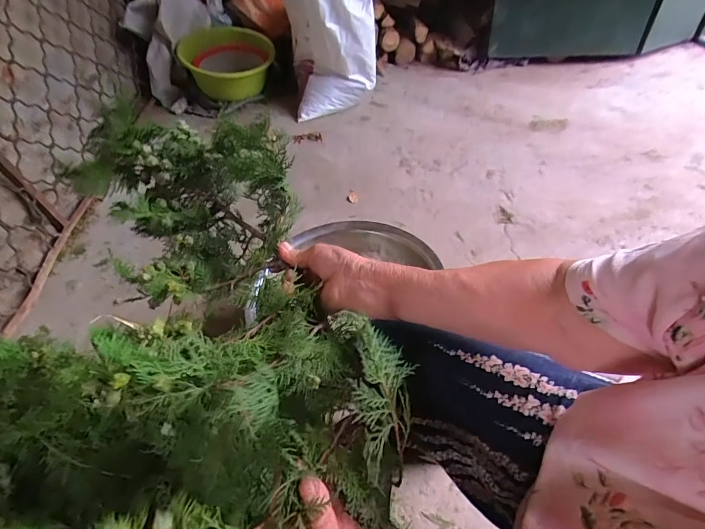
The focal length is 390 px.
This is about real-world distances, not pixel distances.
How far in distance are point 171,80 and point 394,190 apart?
121.1 centimetres

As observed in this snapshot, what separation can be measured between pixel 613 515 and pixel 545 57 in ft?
7.649

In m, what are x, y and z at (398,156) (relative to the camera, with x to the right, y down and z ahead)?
(0.179, -0.415, 1.486)

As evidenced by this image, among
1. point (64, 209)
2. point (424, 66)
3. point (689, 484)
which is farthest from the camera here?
point (424, 66)

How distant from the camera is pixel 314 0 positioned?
4.636 feet

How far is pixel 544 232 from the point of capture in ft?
3.780

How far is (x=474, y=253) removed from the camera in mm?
1108

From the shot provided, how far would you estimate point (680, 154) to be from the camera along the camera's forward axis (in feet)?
4.491

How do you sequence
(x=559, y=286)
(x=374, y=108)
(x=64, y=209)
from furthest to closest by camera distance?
(x=374, y=108) > (x=64, y=209) > (x=559, y=286)

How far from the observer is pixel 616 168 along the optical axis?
1.342 m

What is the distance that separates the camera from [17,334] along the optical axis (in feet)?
3.287

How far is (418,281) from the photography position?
377 millimetres

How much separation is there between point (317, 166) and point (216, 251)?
984 mm

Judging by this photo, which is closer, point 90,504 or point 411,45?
point 90,504

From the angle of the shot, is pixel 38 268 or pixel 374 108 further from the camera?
pixel 374 108

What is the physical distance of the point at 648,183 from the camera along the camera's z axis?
1239 mm

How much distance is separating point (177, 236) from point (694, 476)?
1.645ft

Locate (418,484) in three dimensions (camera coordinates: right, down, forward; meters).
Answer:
(0.123, 0.409, 0.717)

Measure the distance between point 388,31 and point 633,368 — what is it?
2129 millimetres

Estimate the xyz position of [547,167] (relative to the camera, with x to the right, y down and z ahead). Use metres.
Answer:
(0.702, -0.348, 1.390)

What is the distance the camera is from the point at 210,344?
1.195 feet

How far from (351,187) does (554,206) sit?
65.2 cm
